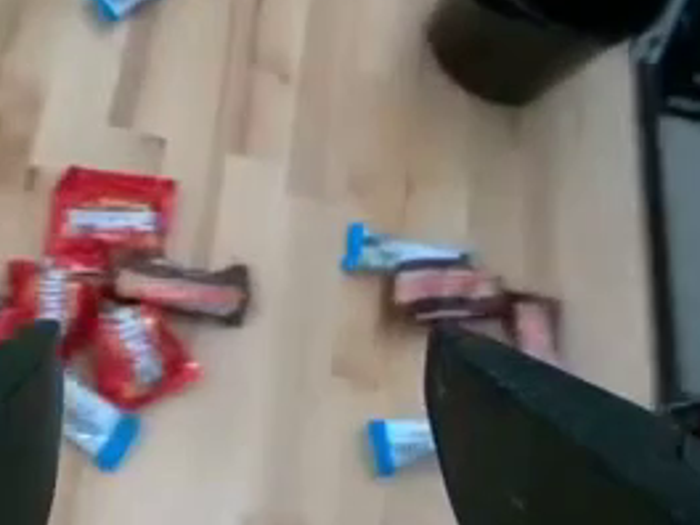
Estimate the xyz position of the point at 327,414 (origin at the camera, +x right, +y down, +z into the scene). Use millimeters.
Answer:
(-17, 96, 559)

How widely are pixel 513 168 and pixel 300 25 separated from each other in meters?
0.193

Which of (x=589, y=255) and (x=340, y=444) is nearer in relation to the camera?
(x=340, y=444)

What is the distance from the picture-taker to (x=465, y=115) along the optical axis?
2.240 ft

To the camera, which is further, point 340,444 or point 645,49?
point 645,49

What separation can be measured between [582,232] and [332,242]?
19.4 centimetres

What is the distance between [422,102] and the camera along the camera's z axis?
0.674 m

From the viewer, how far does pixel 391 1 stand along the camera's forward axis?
0.701 meters

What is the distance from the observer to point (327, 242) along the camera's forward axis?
60.3 cm

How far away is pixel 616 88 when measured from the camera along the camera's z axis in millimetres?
744

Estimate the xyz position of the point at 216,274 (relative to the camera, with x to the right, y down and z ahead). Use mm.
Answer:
(-87, 8, 550)

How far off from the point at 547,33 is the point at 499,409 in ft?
1.775

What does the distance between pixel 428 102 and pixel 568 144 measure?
11.6 cm

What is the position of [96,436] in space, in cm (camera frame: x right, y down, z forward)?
(-14.8, 10.2, 49.0)

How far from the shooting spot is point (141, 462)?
50.6 cm

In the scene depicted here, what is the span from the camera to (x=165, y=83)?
0.603m

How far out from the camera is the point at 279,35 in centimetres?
65.2

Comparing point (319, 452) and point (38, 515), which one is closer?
point (38, 515)

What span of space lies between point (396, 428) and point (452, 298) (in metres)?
0.097

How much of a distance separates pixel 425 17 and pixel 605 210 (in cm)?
20.3

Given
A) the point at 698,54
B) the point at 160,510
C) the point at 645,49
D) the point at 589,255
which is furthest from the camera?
the point at 698,54

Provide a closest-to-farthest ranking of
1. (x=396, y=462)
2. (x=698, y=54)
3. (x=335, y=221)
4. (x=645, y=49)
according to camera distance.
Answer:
(x=396, y=462), (x=335, y=221), (x=645, y=49), (x=698, y=54)

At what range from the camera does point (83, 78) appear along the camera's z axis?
58.2cm
